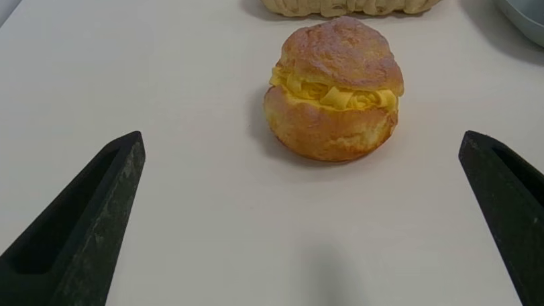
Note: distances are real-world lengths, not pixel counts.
[INFO] spatial distance the point at (160, 68) to the point at (190, 43): 4 cm
[INFO] spatial distance the point at (380, 69) to the point at (357, 193): 6 cm
[INFO] spatial distance the point at (302, 37) to the point at (494, 173): 15 cm
[INFO] farther target (the point at (160, 68), the point at (329, 127)): The point at (160, 68)
[INFO] less depth (the point at (494, 173) vs the point at (380, 69)): The point at (494, 173)
[INFO] more distant of the point at (190, 43) / the point at (302, 37): The point at (190, 43)
[INFO] estimated depth of the point at (357, 193): 22 cm
